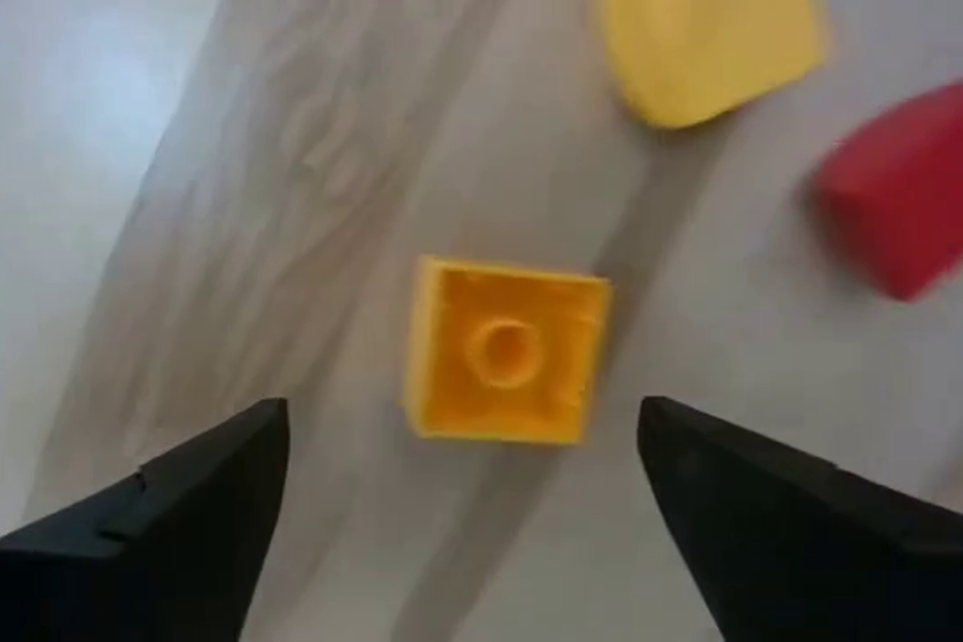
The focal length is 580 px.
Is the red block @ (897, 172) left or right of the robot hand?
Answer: Right.
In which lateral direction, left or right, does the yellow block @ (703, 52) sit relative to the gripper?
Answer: Right.
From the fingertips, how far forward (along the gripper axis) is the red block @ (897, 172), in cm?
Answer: Approx. 2.3 cm.
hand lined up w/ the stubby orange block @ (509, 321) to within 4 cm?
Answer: Yes.
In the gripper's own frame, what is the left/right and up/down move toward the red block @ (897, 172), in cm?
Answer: 8.8 cm right, 4.5 cm up.
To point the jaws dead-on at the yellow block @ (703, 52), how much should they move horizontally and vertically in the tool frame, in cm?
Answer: 4.2 cm right, 6.6 cm up.
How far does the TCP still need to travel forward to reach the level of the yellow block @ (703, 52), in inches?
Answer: Approx. 0.6 in.
